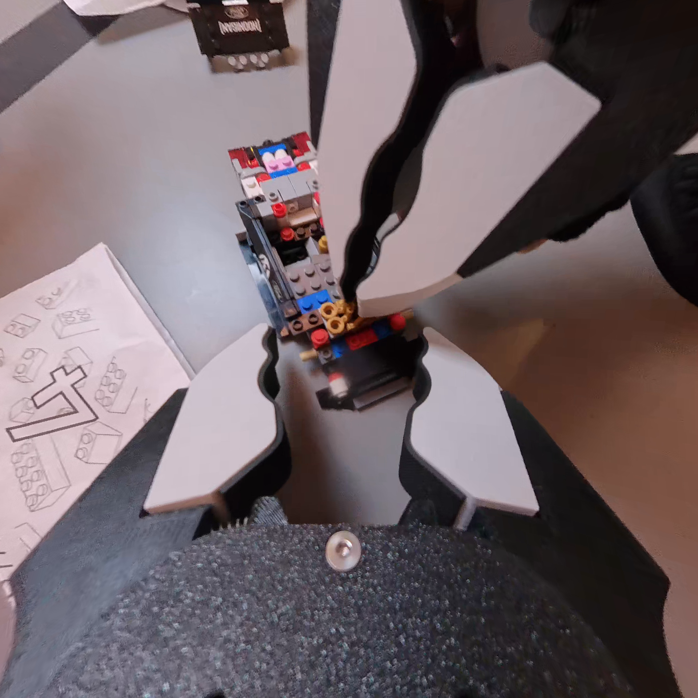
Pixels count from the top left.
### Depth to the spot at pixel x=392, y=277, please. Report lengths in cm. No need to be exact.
About 10 centimetres.

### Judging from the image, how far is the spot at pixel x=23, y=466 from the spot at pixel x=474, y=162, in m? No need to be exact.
About 0.20 metres.

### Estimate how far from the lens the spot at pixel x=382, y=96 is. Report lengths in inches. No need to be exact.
About 3 inches.

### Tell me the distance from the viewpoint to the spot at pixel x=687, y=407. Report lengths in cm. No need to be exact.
About 17 centimetres.

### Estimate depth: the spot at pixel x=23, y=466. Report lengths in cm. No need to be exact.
About 12 centimetres.

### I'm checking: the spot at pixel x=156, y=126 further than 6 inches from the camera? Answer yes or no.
Yes.

